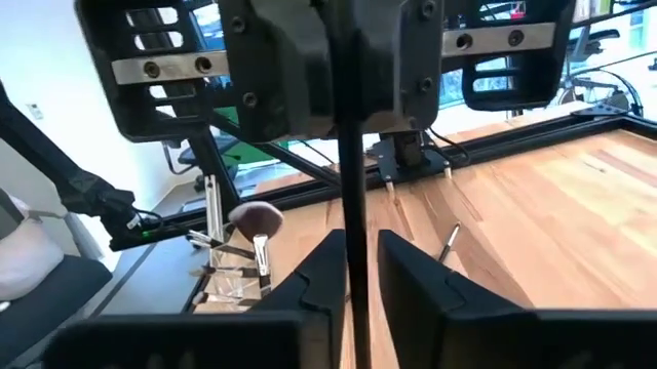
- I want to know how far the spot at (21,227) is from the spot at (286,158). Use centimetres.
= 135.3
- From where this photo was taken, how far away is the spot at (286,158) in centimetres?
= 60.5
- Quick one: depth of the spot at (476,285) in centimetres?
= 6.8
